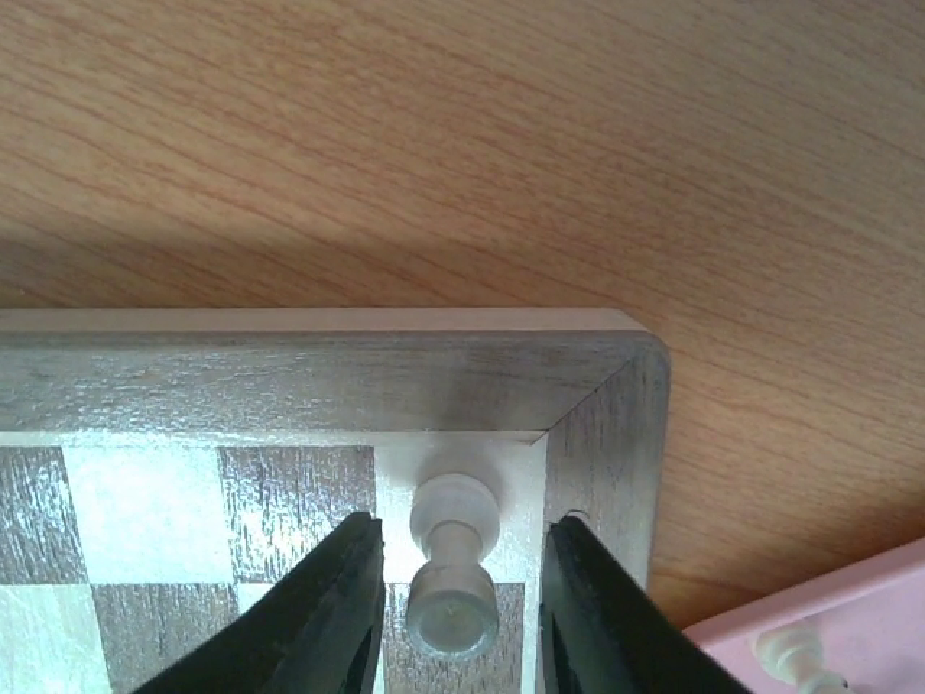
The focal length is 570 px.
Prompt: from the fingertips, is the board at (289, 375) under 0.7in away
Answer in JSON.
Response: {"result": false}

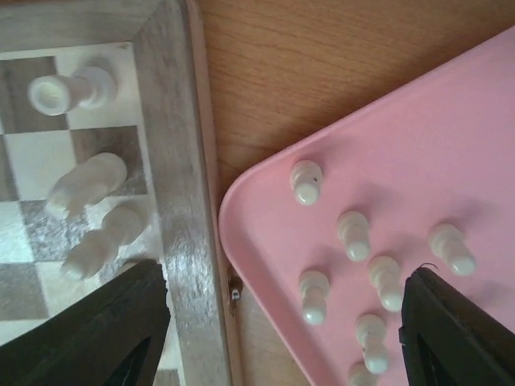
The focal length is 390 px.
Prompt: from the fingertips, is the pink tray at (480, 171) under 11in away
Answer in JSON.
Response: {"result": true}

